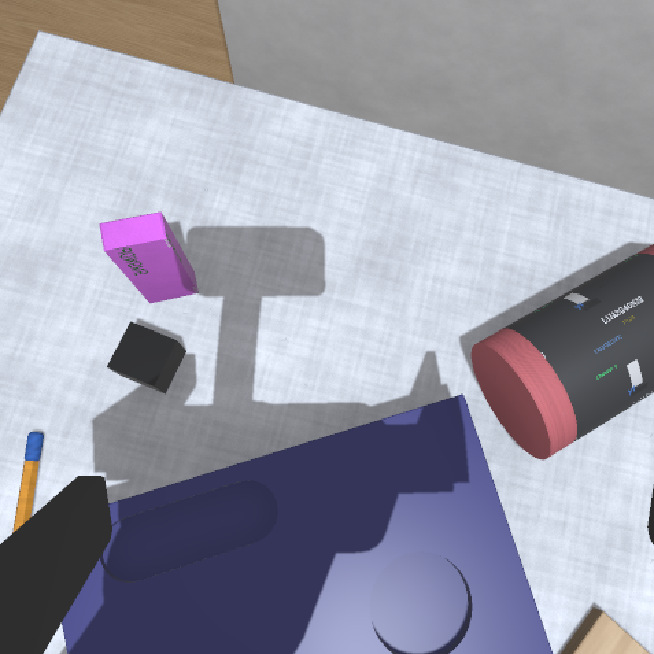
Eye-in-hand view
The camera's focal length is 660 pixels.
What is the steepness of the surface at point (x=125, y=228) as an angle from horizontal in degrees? 1
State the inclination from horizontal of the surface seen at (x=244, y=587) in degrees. 0
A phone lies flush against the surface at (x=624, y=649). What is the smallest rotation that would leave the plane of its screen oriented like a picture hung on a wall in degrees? 90
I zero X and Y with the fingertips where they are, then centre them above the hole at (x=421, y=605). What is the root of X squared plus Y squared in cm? 5.7
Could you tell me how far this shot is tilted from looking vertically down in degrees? 14
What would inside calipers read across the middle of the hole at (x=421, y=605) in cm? 4.5
